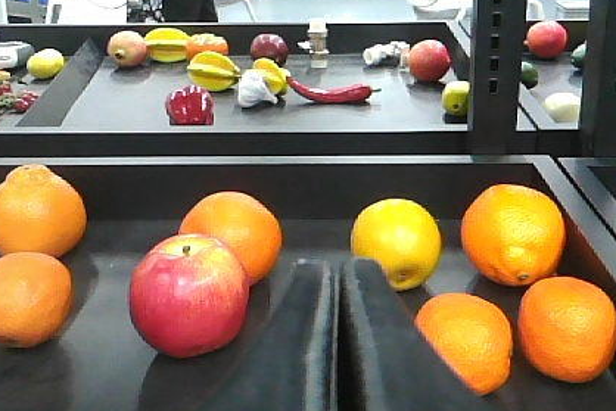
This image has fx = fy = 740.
Prompt: A speaker who always confuses left and right asks for 'the left one' of the bright red apple and the lemon in this picture. Which do they actually want, the bright red apple or the lemon?
Response: the lemon

Prompt: Suppose a light puff of air blows the lemon slightly toward the camera's left. Do the lemon and the bright red apple end up further apart or closer together?
Response: closer together

